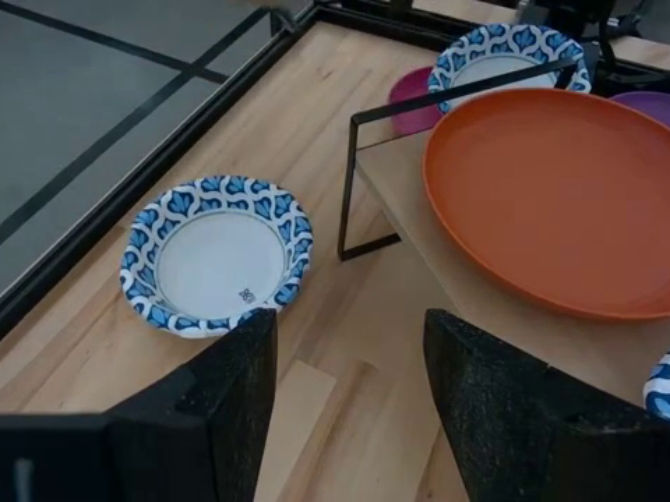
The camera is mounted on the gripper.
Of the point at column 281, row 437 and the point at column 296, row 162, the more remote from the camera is the point at column 296, row 162.
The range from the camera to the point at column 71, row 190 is 71.0 inches.
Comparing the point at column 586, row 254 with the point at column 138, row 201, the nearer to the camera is the point at column 586, row 254.
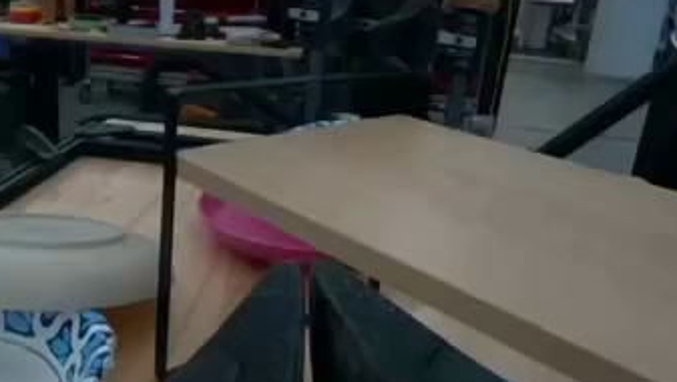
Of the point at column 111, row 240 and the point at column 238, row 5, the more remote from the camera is the point at column 238, row 5.
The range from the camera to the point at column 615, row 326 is 8.6 inches.
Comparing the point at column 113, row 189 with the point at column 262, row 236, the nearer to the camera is the point at column 262, row 236.
